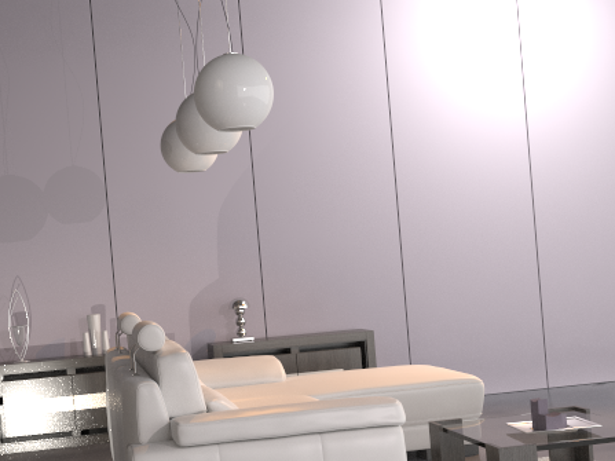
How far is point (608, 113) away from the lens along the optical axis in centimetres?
888

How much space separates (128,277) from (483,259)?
8.19 ft

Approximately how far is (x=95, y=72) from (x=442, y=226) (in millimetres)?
2612

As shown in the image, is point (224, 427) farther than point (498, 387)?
No

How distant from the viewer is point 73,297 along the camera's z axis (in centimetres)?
809

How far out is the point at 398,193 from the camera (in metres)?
8.55

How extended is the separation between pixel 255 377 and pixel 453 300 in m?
2.49

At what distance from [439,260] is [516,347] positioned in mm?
839

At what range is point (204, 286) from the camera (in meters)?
8.26

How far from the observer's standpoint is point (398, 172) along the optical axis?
8553 mm

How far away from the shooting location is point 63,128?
8.13 m

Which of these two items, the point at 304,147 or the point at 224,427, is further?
the point at 304,147

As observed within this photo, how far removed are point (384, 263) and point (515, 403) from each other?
1.34m

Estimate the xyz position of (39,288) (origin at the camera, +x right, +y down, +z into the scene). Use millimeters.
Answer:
(-1777, 384, 8047)

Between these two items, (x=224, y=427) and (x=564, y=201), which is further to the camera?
(x=564, y=201)

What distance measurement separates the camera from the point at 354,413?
4.10 metres

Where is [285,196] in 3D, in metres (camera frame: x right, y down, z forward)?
(-0.15, -0.23, 8.39)

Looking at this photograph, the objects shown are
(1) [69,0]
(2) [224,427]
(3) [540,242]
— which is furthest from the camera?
(3) [540,242]

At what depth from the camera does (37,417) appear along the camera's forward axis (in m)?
7.60

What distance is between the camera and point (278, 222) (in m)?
8.38

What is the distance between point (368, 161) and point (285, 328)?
1.29 meters

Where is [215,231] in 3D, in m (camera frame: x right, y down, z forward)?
(-0.63, 0.01, 8.29)

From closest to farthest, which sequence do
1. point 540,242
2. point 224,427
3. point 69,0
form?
point 224,427, point 69,0, point 540,242
